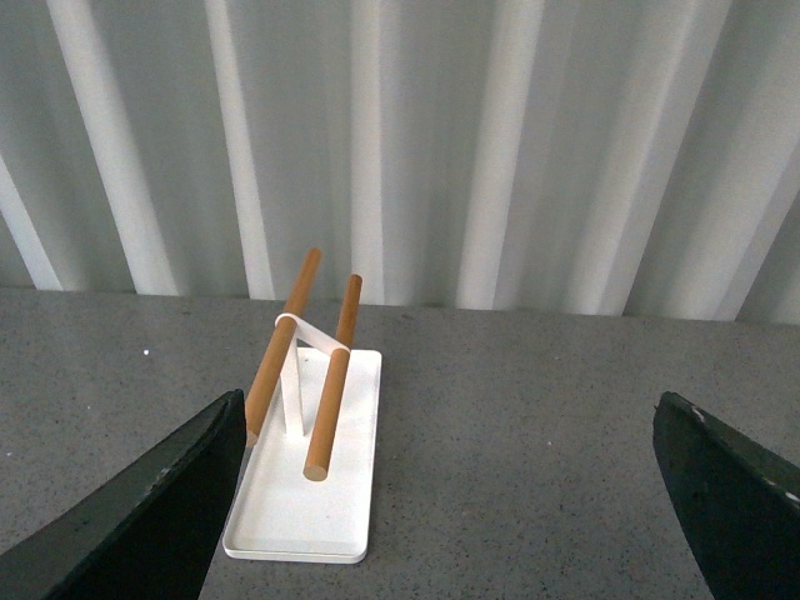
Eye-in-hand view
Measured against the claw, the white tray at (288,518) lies left.
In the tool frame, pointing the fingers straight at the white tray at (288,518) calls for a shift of 98 mm left and 276 mm down.
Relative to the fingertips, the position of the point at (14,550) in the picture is lower.
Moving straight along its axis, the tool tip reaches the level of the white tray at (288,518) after 183 mm.
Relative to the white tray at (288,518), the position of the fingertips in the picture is higher.
